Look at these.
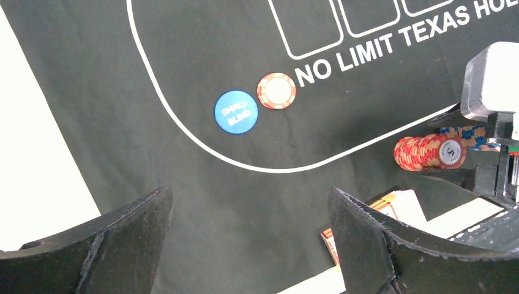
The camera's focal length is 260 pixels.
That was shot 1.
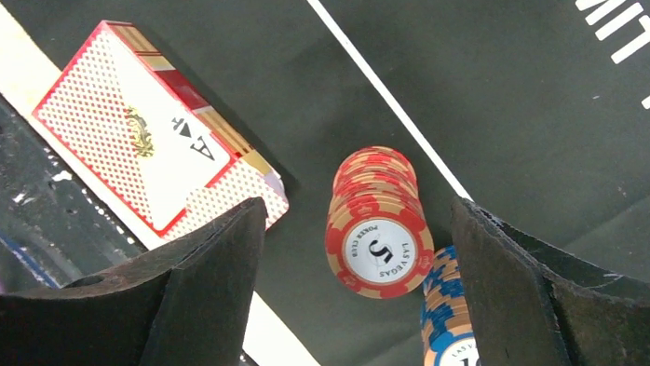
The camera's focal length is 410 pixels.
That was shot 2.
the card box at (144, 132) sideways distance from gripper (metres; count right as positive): -0.103
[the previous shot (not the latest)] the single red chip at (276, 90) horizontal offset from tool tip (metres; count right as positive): 0.023
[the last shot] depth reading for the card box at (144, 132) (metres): 0.197
